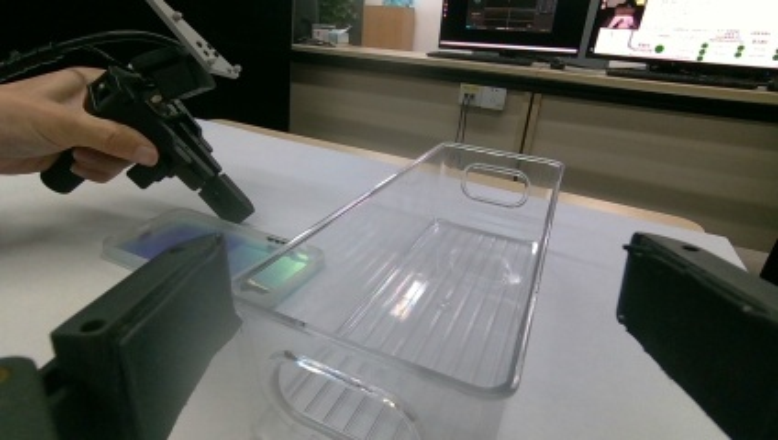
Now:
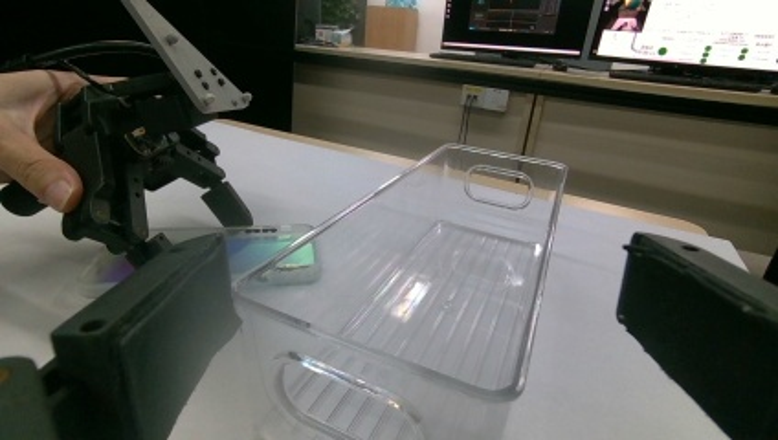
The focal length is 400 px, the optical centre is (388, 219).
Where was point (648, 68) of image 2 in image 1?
[645, 66]
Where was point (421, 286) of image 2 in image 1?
[418, 285]
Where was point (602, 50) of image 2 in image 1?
[599, 48]
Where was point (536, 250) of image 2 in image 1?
[533, 248]
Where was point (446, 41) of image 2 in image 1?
[443, 40]
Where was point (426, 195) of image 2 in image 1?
[423, 194]
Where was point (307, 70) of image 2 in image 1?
[304, 70]
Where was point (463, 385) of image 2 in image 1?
[458, 383]
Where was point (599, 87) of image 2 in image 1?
[597, 85]
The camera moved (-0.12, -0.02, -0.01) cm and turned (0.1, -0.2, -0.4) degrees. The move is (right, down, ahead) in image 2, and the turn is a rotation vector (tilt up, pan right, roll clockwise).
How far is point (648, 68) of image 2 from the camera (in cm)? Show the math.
In image 1: (645, 66)
Lens distortion: small
With the camera's turn undone = (645, 66) rotated by (-0.1, 0.2, 0.4) degrees = (648, 68)
Parallax in x = 648 - 648 = 0 px, too small to triangulate
Depth ≈ 154.4 cm
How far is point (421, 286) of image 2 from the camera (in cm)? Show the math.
In image 1: (418, 285)
Lens distortion: small
With the camera's turn undone = (418, 285) rotated by (-0.1, 0.2, 0.4) degrees = (419, 286)
Parallax in x = 419 - 421 = -2 px, too small to triangulate
Depth ≈ 27.0 cm
